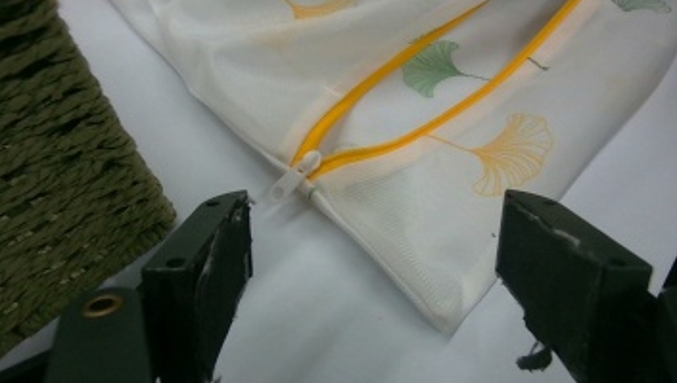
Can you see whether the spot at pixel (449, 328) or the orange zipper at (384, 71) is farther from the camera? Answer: orange zipper at (384, 71)
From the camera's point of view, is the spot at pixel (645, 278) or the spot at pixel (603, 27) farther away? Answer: spot at pixel (603, 27)
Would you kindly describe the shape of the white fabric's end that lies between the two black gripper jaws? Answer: It comes to a pointed corner.
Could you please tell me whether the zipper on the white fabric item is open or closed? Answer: The zipper is partly open, with its two edges spread apart.
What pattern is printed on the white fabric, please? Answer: Green and yellow-orange fan-shaped leaves
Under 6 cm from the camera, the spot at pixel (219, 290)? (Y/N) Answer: N
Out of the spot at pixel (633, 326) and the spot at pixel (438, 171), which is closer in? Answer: spot at pixel (633, 326)
